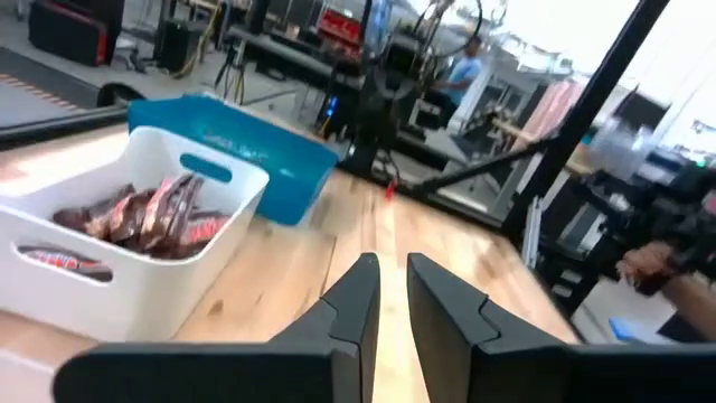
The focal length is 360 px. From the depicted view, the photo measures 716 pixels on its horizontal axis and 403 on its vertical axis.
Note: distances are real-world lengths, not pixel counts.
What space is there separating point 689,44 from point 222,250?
4174mm

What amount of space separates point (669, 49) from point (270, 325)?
416.8 cm

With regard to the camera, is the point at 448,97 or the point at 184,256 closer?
the point at 184,256

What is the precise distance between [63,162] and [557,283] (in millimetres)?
935

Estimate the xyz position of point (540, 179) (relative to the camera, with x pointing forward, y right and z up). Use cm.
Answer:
(74.7, 37.2, 5.2)

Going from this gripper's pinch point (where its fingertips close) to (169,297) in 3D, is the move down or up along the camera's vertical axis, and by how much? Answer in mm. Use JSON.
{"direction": "down", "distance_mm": 39}

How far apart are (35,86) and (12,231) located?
10.758ft

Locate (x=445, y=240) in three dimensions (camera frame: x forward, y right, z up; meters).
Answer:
(0.628, 0.147, -0.061)

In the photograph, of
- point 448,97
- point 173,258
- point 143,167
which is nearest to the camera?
point 173,258

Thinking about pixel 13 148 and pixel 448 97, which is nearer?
pixel 13 148

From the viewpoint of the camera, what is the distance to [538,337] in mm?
60

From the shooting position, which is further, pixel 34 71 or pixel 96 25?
pixel 96 25

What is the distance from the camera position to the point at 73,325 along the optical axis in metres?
0.230

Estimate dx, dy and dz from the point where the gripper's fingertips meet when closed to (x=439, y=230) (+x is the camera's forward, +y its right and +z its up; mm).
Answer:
(549, 131, -27)

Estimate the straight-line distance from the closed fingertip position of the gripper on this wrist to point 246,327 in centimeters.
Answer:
22.7

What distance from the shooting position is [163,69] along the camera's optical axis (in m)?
3.922

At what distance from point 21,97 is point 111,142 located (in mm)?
2694

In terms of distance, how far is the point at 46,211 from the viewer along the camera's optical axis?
0.269m

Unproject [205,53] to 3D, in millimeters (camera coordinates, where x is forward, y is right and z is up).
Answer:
(4355, -1885, 1833)

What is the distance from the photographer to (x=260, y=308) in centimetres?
32.0

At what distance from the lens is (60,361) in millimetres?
218

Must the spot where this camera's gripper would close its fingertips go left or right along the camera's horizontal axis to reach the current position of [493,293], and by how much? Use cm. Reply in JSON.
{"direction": "right", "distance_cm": 18.1}

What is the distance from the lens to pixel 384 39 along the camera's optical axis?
1.892 feet

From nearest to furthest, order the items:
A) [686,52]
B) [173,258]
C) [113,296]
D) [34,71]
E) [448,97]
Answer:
[113,296]
[173,258]
[448,97]
[34,71]
[686,52]

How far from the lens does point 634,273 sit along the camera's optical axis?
71.1 cm

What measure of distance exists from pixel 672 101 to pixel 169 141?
13.330ft

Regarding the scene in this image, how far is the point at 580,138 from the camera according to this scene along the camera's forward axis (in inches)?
27.45
